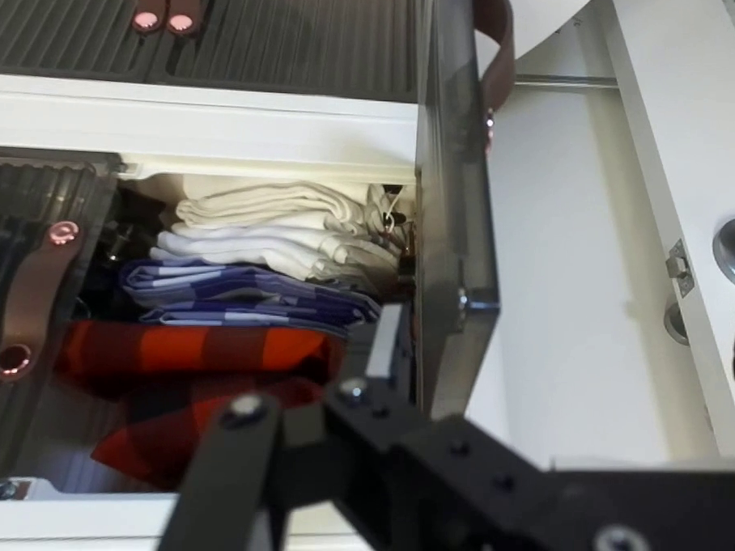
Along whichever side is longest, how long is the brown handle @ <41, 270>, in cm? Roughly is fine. 9 cm
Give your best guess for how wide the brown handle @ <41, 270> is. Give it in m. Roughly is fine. 0.02 m
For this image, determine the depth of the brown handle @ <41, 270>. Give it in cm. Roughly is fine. 30 cm
